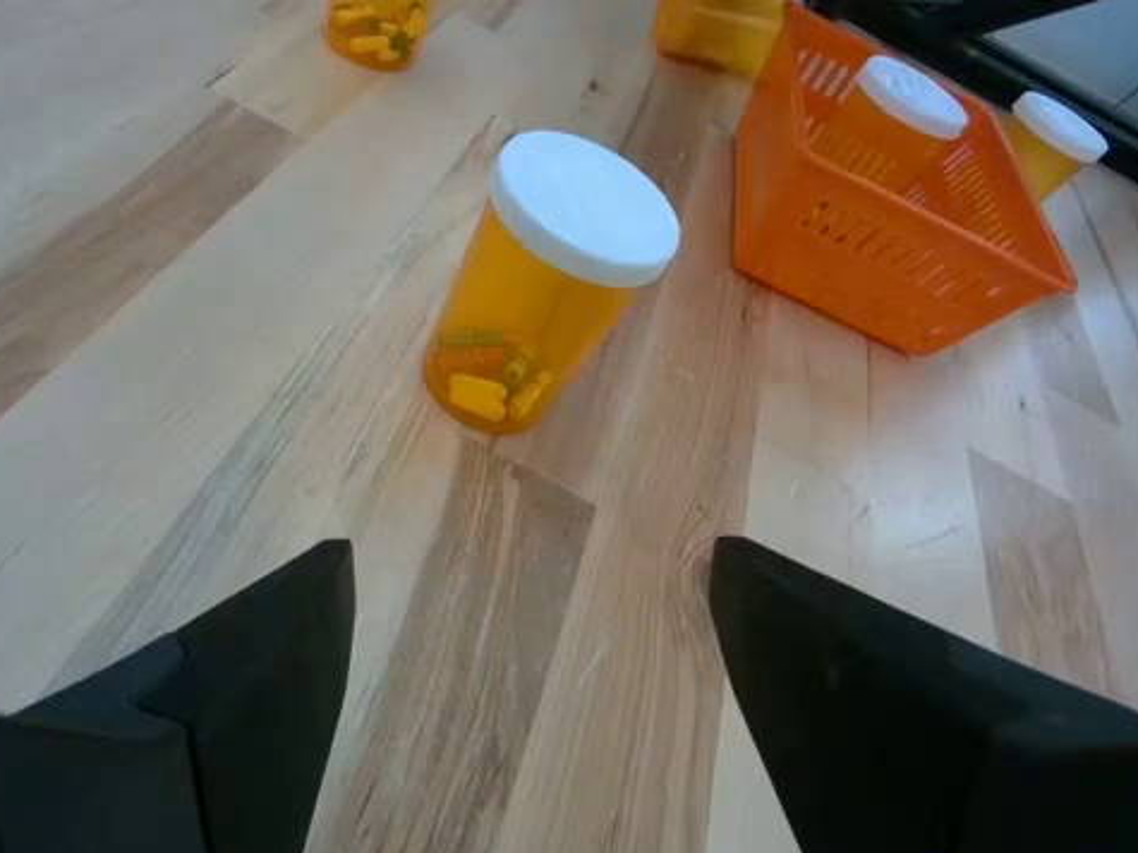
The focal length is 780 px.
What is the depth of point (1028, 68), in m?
0.61
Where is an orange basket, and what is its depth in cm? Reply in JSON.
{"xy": [925, 262], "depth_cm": 28.2}
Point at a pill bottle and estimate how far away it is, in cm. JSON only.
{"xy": [573, 243], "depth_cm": 16.0}
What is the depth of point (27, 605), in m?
0.15
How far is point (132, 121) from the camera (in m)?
0.24
